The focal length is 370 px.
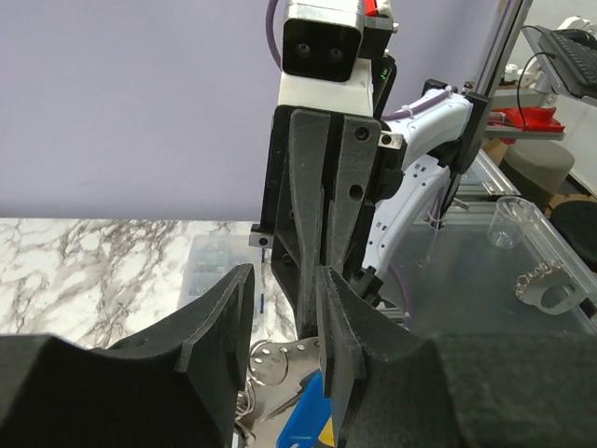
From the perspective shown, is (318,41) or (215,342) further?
(318,41)

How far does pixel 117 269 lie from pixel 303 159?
625 mm

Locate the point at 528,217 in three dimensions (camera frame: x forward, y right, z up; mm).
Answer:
(897, 561, 26)

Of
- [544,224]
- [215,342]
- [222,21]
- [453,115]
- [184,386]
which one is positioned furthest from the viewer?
[544,224]

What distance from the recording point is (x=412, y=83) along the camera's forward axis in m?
0.671

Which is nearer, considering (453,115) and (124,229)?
(453,115)

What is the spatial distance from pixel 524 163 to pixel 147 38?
85.62 inches

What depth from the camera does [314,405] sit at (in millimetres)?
157

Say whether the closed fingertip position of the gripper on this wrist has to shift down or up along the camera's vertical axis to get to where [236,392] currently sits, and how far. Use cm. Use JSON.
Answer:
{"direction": "down", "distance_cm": 3.5}

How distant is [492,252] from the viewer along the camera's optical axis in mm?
803

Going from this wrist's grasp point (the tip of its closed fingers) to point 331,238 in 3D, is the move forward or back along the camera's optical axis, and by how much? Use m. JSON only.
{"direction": "forward", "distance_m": 0.040}

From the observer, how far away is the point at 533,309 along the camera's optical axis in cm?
69.3

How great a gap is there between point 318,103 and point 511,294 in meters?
0.677

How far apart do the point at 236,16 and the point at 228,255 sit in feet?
1.371

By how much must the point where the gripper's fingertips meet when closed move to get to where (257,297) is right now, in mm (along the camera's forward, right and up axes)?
(503, -71, -103)

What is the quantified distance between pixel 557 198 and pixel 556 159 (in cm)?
40.2

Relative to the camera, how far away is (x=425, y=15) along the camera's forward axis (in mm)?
597

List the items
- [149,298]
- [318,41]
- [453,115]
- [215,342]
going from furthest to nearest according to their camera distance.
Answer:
[149,298], [453,115], [318,41], [215,342]

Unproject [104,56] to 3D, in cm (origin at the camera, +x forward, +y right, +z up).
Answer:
(61.5, -33.6, 29.3)

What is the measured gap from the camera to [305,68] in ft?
0.688

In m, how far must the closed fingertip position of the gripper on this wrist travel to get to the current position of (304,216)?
0.051

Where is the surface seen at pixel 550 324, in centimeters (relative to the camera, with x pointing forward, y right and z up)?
(66.9, 46.2, -17.7)

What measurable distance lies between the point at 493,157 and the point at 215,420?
2.482 metres

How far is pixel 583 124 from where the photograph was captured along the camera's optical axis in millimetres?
2470

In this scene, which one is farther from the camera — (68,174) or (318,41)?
(68,174)

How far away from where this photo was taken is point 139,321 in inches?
24.21

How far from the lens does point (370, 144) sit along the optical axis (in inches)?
7.92
